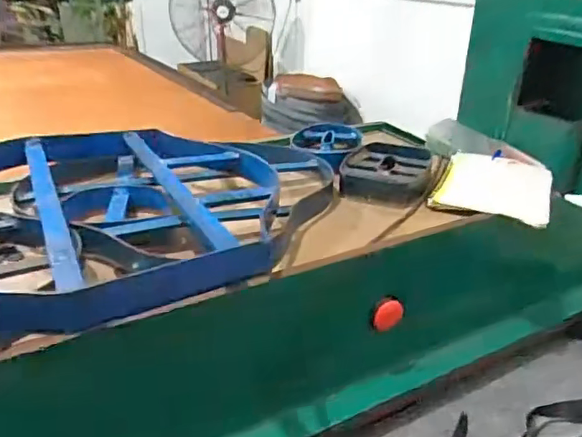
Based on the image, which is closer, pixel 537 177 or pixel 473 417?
pixel 473 417

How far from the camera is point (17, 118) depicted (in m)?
2.195

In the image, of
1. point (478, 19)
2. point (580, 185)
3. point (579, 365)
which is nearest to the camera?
point (579, 365)

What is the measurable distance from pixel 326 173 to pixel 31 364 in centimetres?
42.6

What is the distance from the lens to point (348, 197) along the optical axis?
2.328ft

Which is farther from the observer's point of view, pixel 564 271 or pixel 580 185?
pixel 580 185

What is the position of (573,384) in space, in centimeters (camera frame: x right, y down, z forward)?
(39.1, 22.9, 71.8)

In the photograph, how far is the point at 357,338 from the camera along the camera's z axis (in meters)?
0.696

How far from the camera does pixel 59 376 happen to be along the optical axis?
1.828 feet

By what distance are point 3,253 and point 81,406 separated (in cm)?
18.2

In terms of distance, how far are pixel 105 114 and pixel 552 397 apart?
1879 mm

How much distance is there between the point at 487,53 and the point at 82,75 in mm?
1761

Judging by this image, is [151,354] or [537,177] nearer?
[151,354]

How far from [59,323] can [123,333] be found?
149 millimetres

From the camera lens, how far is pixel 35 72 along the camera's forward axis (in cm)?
232.1

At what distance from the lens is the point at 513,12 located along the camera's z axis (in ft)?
3.211

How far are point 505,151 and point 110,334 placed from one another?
72.5 cm

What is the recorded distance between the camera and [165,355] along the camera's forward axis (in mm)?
585

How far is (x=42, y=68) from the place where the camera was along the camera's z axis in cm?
234.9

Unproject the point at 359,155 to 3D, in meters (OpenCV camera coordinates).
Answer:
(0.099, -0.089, 0.786)

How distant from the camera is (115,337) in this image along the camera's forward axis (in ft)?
1.893

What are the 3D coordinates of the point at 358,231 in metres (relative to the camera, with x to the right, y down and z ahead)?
(0.080, 0.016, 0.635)

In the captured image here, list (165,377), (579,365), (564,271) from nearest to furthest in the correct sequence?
1. (165,377)
2. (579,365)
3. (564,271)
